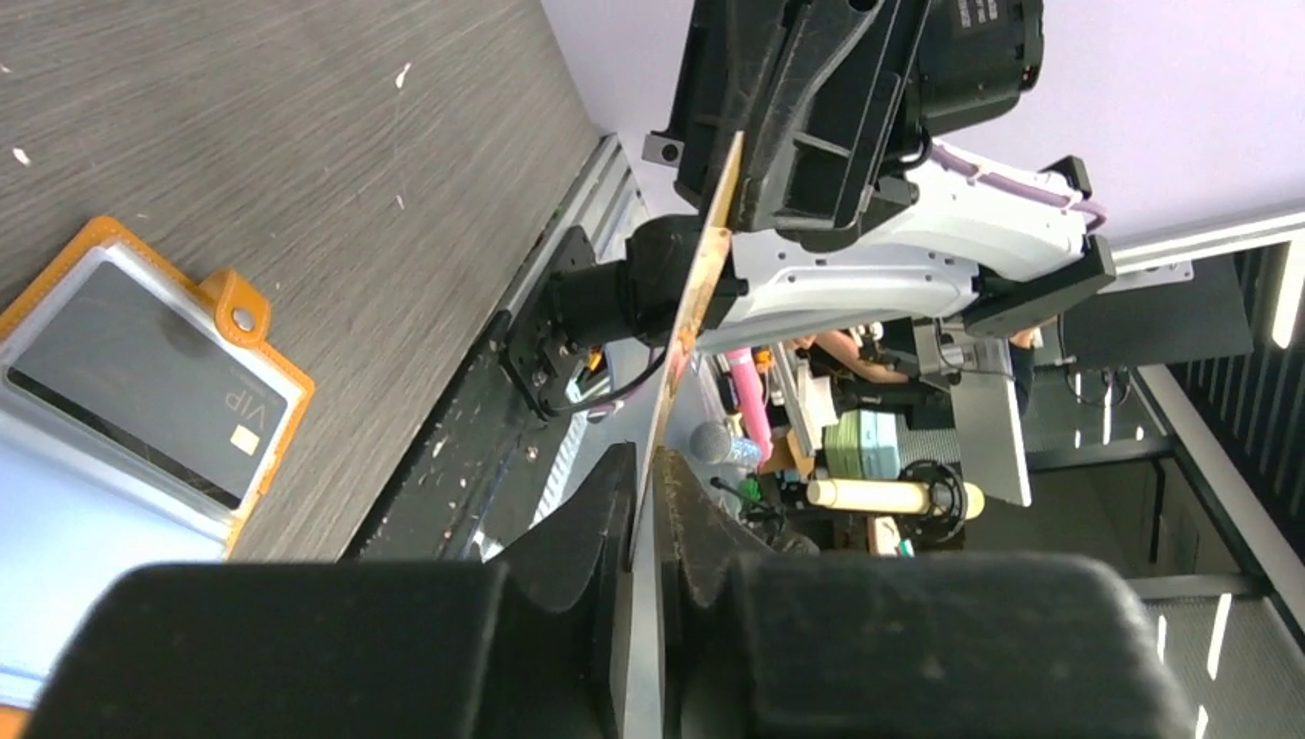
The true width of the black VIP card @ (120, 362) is five centimetres.
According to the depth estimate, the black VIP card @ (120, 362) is twenty-two centimetres from the camera.
